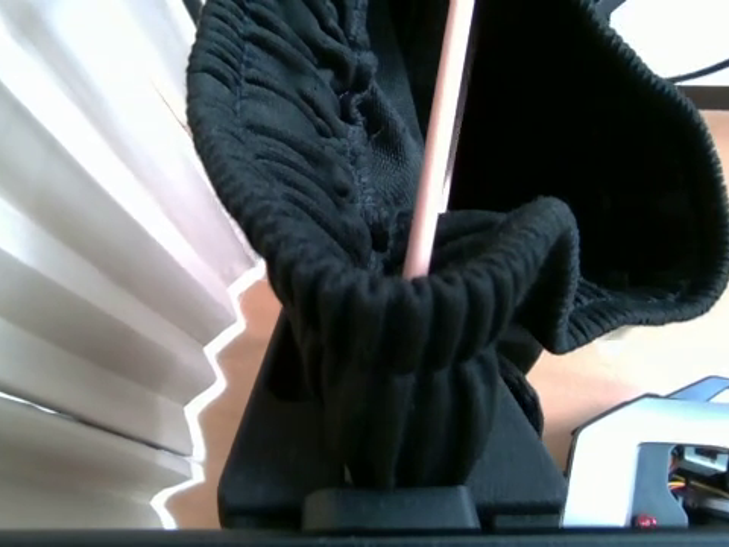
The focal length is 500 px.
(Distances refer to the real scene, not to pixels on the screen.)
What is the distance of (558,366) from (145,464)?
103.5 cm

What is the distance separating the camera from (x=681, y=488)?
38.44 inches

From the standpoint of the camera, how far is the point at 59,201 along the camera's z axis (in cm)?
86.6

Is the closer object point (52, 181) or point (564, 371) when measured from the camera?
point (52, 181)

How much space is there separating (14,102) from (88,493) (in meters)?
0.804

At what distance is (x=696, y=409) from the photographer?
95.5 centimetres

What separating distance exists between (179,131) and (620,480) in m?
1.143

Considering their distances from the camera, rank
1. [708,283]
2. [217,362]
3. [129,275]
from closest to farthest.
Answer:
1. [708,283]
2. [129,275]
3. [217,362]

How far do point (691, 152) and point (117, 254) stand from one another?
107.0 cm

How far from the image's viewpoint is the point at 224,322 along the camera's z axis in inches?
57.19

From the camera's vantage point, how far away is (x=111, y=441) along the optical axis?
1027mm

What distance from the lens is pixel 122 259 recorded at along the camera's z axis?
3.443ft

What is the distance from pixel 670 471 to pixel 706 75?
1.117m

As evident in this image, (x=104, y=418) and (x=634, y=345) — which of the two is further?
(x=634, y=345)

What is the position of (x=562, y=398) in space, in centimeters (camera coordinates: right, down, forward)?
(47.5, 30.3, 123.7)

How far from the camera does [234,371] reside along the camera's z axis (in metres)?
1.449

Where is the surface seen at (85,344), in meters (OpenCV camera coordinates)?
(-0.581, 0.148, 0.987)

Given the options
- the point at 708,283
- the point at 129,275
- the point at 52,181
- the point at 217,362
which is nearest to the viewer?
the point at 708,283

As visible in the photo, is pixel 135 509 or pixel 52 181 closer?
pixel 52 181

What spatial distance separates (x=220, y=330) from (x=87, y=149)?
0.705 meters

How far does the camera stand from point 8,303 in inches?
31.38

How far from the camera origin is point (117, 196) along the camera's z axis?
38.35 inches

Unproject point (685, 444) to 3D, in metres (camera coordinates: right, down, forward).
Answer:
(0.569, 0.305, 0.926)
